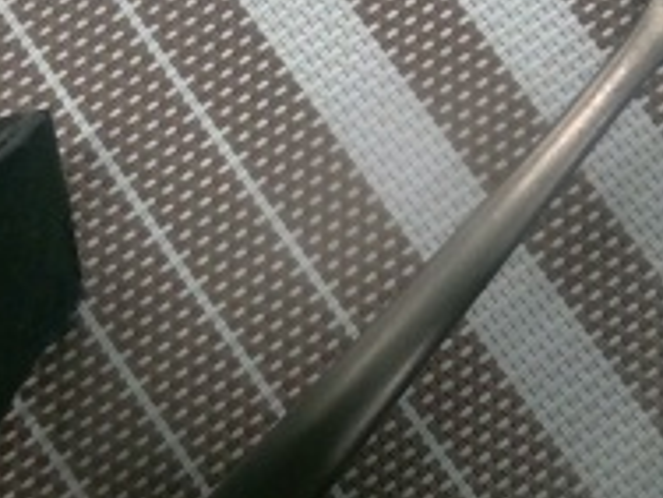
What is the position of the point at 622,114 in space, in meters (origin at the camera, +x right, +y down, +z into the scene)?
(0.036, -0.017, 0.092)

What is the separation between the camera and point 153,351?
0.095m

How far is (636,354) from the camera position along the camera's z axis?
9.1 cm

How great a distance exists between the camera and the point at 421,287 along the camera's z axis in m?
0.079

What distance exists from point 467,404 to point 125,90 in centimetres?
5.7

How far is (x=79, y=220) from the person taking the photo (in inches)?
3.78

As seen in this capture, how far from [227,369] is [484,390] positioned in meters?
0.031

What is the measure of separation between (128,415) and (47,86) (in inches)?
1.62

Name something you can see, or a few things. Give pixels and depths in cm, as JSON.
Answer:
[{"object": "striped placemat", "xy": [181, 1], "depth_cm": 9.6}]

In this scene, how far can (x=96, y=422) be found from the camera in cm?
9.5

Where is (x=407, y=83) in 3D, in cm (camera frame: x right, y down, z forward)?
(0.9, -2.0, 9.3)

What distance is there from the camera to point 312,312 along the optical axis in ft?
0.307

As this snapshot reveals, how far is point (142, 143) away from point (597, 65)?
0.057 metres

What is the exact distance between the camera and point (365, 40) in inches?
3.69

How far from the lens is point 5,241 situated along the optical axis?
0.073 metres
